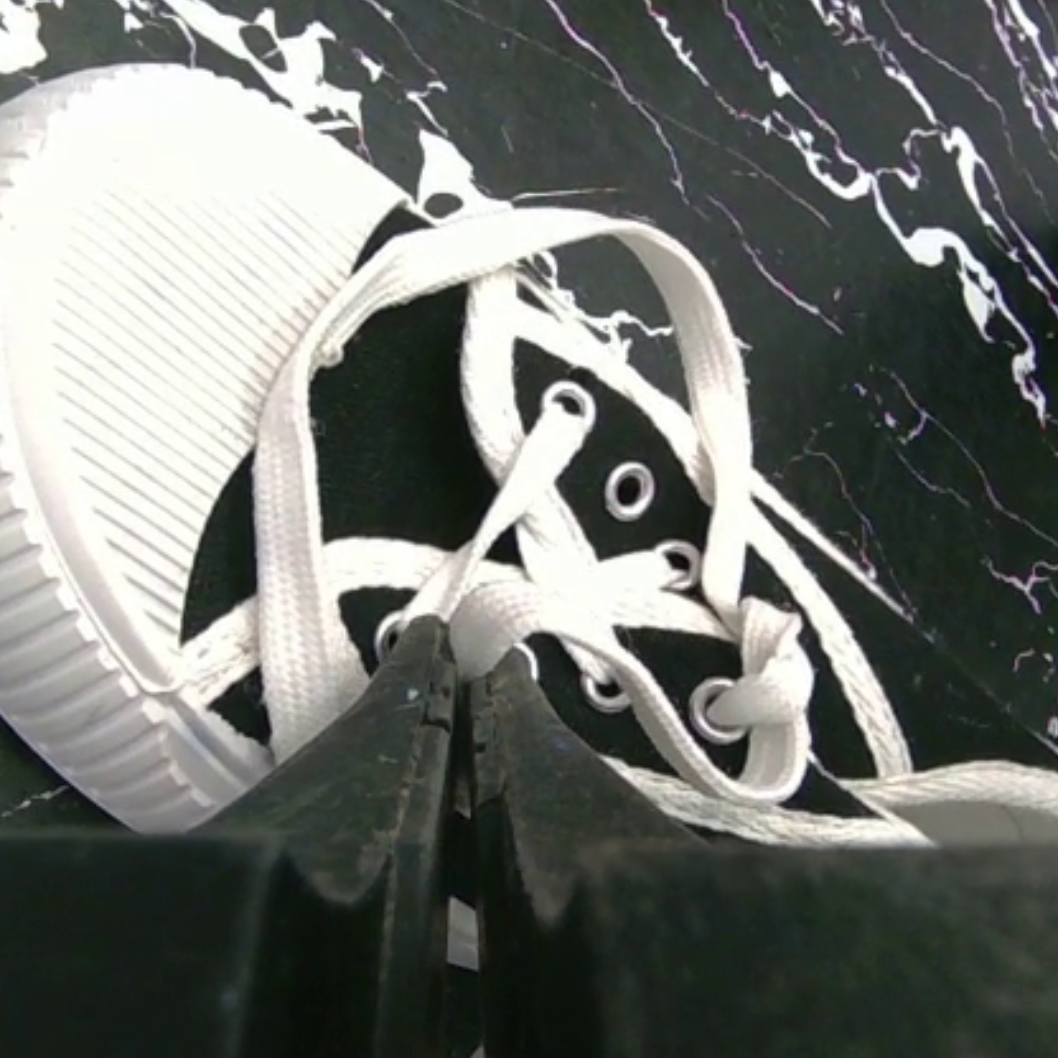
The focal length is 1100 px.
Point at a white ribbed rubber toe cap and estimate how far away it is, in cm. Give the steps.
Position in the image: (133, 227)
Endpoints: (19, 732), (178, 66)
Size in pixels = sqrt((178 - 19)**2 + (732 - 66)**2) = 685 px
True size ~ 8.7 cm
Distance = focal length * true size / size in pixels = 1100 * 8.7 / 685 = 14.0 cm
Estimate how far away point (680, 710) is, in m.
0.154
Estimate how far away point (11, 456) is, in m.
0.121
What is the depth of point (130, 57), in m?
0.179
